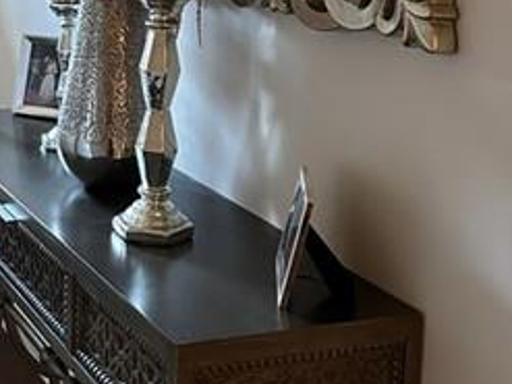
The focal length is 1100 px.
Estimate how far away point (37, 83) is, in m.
2.640
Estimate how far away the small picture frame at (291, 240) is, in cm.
155.3
